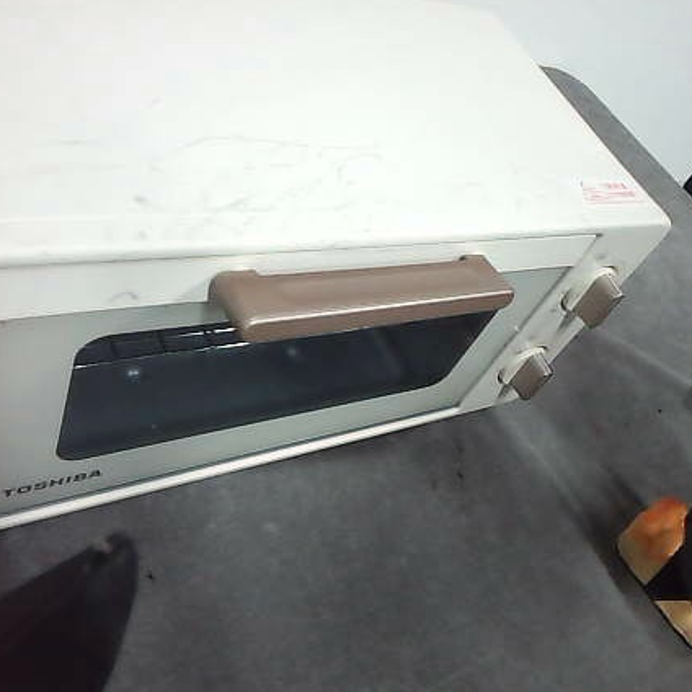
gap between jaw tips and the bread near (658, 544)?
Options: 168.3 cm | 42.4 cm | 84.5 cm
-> 42.4 cm
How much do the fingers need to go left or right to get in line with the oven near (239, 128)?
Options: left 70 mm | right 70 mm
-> left 70 mm
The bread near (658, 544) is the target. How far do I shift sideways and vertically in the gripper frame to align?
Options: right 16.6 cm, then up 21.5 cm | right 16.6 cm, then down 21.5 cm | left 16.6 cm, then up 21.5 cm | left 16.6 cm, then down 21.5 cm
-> right 16.6 cm, then down 21.5 cm
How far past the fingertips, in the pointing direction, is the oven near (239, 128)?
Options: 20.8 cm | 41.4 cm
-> 20.8 cm
